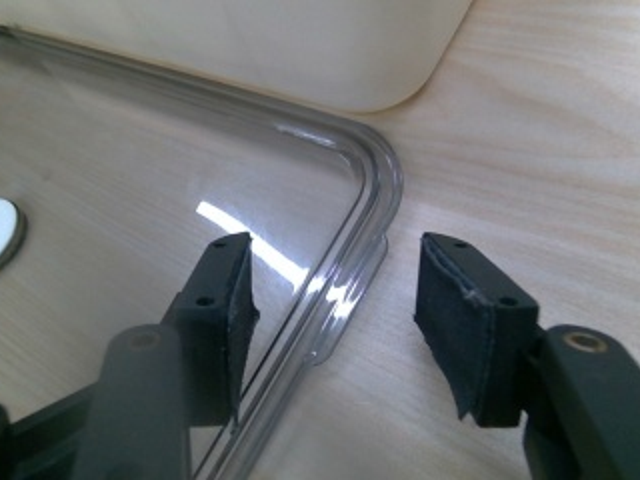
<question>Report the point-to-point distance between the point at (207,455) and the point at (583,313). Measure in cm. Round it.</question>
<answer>Somewhere around 11 cm.</answer>
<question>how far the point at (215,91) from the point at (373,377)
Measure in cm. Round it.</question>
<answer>Looks like 14 cm.</answer>
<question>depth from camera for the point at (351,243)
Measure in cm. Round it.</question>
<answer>It's 14 cm away.</answer>
